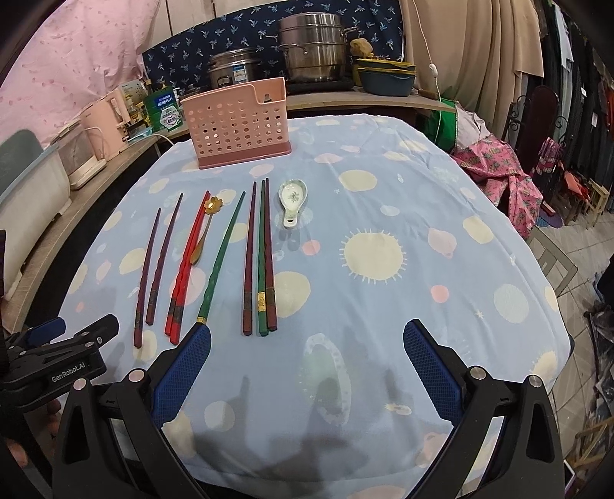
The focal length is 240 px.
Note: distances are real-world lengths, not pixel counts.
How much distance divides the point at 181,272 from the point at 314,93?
2.892 ft

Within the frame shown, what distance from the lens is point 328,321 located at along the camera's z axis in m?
0.19

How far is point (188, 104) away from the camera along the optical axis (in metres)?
0.31

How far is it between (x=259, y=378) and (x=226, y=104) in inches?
15.70

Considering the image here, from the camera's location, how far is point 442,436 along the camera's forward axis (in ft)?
0.37

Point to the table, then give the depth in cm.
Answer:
[441, 215], 26.2 cm

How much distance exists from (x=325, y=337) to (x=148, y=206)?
37.2 centimetres

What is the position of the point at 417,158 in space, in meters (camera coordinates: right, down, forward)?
(0.196, -0.179, 0.369)

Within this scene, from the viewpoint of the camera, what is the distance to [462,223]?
0.819ft

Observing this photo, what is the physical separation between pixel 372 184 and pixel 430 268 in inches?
6.05

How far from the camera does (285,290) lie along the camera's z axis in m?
0.21

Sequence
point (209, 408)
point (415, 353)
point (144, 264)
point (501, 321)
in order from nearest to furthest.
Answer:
1. point (415, 353)
2. point (209, 408)
3. point (501, 321)
4. point (144, 264)

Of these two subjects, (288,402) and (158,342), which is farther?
(158,342)

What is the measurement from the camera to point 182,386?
7.5 centimetres

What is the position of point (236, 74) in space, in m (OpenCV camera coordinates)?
(-0.309, -0.784, 0.756)

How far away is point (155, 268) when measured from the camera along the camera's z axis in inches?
9.73

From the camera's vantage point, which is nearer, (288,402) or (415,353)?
(415,353)

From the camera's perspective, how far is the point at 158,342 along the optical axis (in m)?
0.18

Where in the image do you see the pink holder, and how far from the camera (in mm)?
(238, 123), 354 mm
